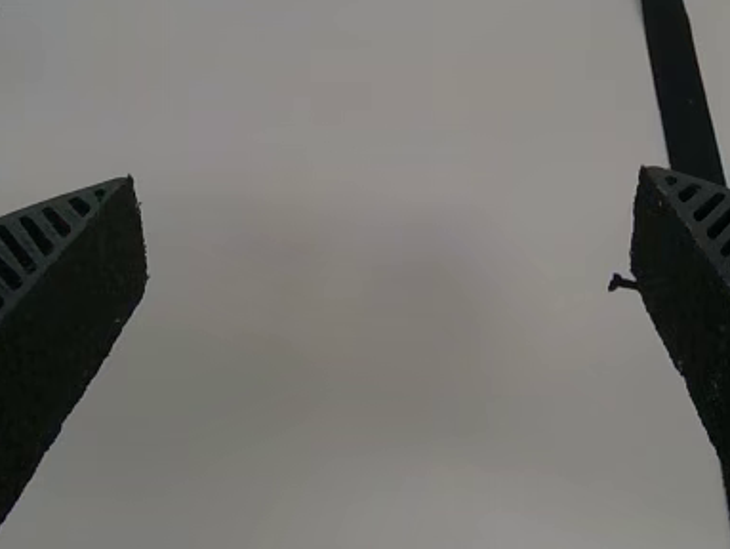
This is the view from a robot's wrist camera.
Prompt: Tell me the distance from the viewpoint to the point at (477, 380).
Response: approx. 28.6 centimetres

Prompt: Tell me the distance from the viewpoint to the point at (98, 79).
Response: approx. 38.6 centimetres

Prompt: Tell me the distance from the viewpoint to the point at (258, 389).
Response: approx. 29.2 centimetres

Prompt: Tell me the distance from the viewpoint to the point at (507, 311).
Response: approx. 30.0 centimetres

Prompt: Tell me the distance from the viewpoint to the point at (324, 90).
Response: approx. 37.1 centimetres

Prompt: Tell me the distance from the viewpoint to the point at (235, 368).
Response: approx. 29.8 centimetres

